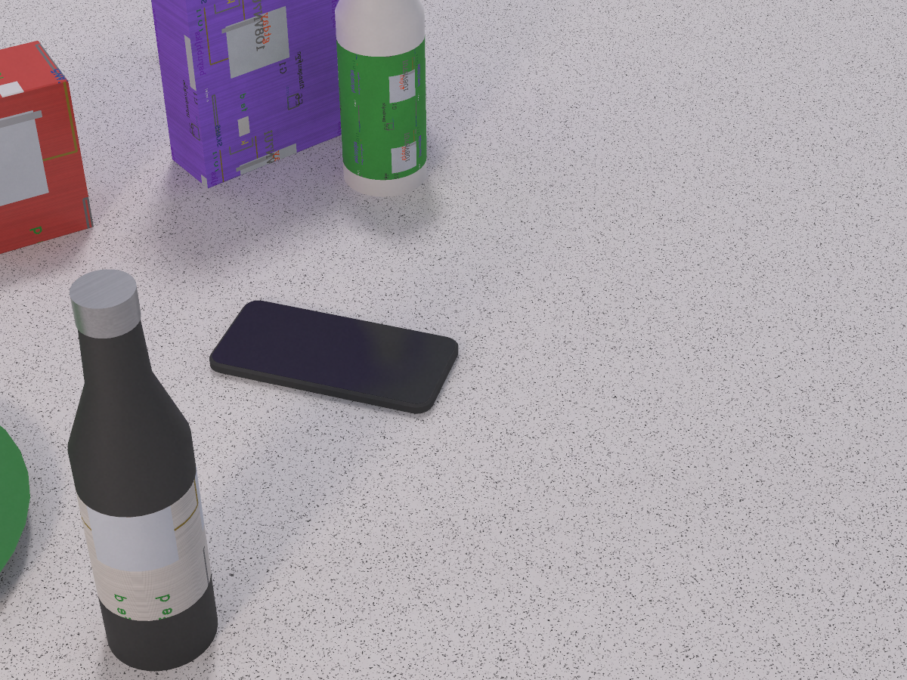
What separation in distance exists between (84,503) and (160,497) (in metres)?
0.040

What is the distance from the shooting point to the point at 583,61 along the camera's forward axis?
1353 mm

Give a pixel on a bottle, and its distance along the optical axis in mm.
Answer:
[137,487], 754 mm

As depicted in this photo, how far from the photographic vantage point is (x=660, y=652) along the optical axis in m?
0.847

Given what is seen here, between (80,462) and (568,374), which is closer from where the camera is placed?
(80,462)

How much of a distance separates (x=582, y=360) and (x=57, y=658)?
38.8 cm

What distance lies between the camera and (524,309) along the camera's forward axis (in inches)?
42.60

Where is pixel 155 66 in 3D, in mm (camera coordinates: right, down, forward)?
(-254, -234, 1348)

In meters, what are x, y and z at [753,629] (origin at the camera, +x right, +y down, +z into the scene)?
(0.163, 0.158, 0.859)

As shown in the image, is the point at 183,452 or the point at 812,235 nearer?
the point at 183,452

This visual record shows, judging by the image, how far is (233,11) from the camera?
1.132 metres

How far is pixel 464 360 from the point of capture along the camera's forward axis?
103.9 centimetres

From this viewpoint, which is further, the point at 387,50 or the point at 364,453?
the point at 387,50

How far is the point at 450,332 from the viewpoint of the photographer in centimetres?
106.3

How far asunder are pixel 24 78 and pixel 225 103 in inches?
5.97

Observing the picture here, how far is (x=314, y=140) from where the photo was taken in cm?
124.4

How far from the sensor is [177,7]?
111.6cm

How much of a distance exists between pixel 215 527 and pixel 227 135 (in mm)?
374
